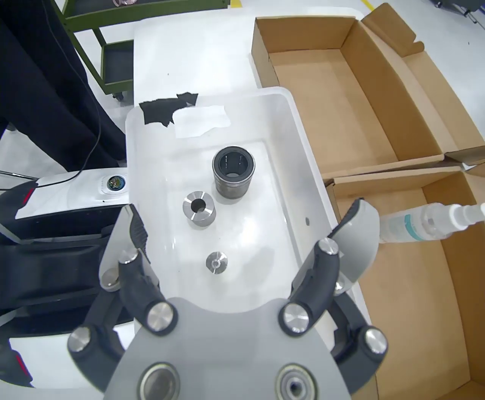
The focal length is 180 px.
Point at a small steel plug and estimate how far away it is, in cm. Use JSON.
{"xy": [216, 261], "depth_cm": 24.1}
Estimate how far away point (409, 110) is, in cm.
26.0
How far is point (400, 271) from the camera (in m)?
0.241
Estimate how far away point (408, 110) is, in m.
0.262
